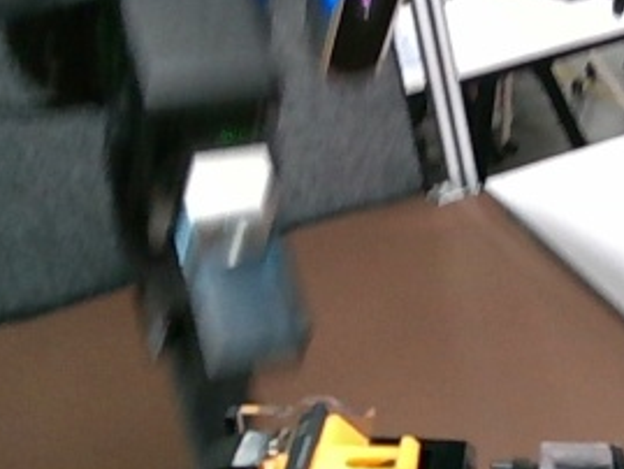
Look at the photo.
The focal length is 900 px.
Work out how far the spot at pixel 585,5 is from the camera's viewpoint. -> 222.0 centimetres
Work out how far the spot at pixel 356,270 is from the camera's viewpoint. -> 122.8 centimetres
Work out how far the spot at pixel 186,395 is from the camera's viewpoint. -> 25.3 centimetres
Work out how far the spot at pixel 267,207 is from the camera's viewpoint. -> 21.6 centimetres
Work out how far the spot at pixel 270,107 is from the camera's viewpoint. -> 21.9 centimetres
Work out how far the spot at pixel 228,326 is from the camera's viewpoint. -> 21.0 centimetres
